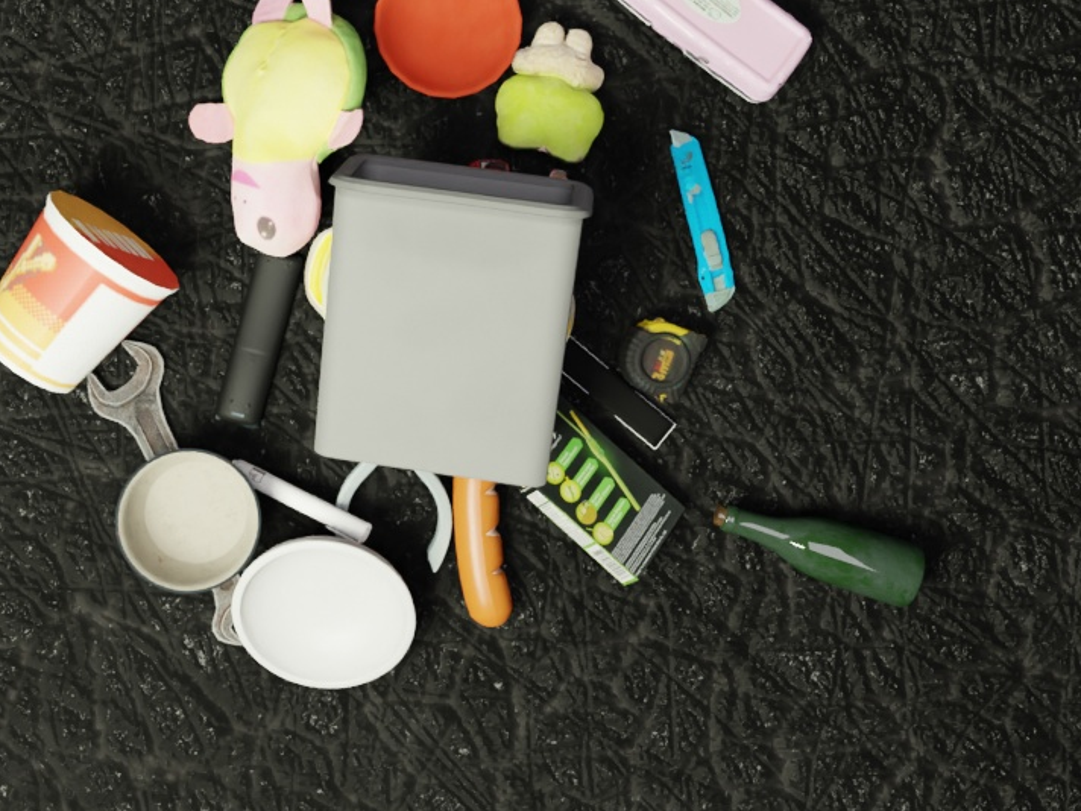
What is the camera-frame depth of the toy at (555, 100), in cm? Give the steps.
Edges: (552, 21), (552, 157)
Physical size across the line of sight ≈ 11.4 cm
Size in the image = 157 − 21 = 136 px
Focal length ≈ 1390 px
Distance = focal length × physical size / size in the image = 1390 × 11.4 / 136 = 116.5 cm
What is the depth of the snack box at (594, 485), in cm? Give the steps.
Edges: (555, 419), (675, 527)
Physical size across the line of sight ≈ 13.4 cm
Size in the image = √((675 − 555)² + (527 − 419)²) = 161 px
Distance = focal length × physical size / size in the image = 1390 × 13.4 / 161 = 115.7 cm
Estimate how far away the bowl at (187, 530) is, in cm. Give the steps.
Edges: (115, 521), (260, 521)
Physical size across the line of sight ≈ 11.9 cm
Size in the image = 260 − 115 = 145 px
Distance = focal length × physical size / size in the image = 1390 × 11.9 / 145 = 114.1 cm
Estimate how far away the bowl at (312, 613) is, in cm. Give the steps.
Edges: (230, 613), (416, 613)
Physical size across the line of sight ≈ 15.3 cm
Size in the image = 416 − 230 = 186 px
Distance = focal length × physical size / size in the image = 1390 × 15.3 / 186 = 114.3 cm
